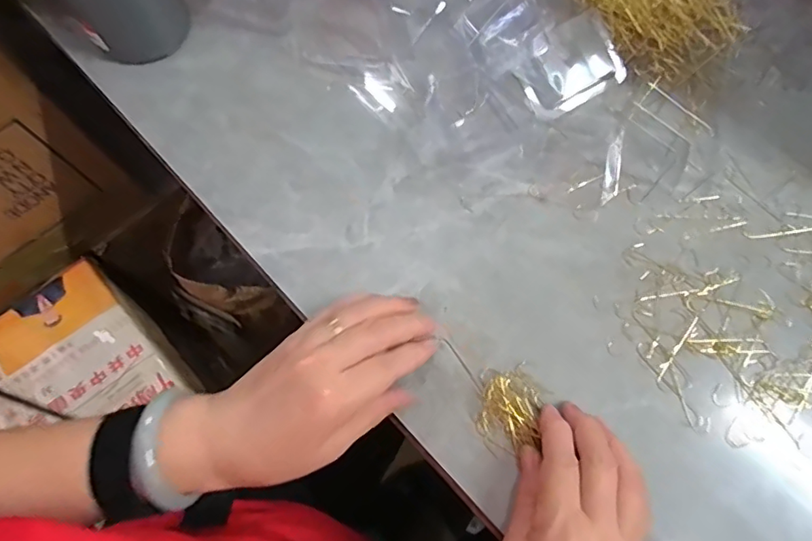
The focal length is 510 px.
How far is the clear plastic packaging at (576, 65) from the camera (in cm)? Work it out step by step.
Opposite edges: (522, 89), (612, 41)
Physical size: about 8.6 cm
Apparent size = sqrt((612 - 522)^2 + (89 - 41)^2) = 102 px
Distance = focal length * physical size / apparent size = 510 * 8.6 / 102 = 43.0 cm
